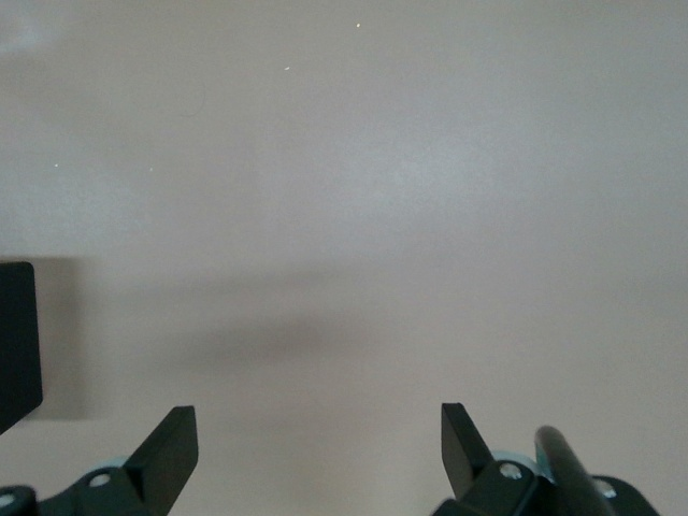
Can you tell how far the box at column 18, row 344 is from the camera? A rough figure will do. 57 cm.
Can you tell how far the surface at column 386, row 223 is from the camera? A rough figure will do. 60 cm.
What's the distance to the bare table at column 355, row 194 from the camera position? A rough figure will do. 59 cm.
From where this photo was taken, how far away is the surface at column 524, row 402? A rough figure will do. 62 cm.
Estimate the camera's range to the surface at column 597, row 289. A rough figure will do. 60 cm.
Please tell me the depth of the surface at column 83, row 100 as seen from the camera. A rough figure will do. 59 cm.
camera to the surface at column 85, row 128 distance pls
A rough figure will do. 59 cm.
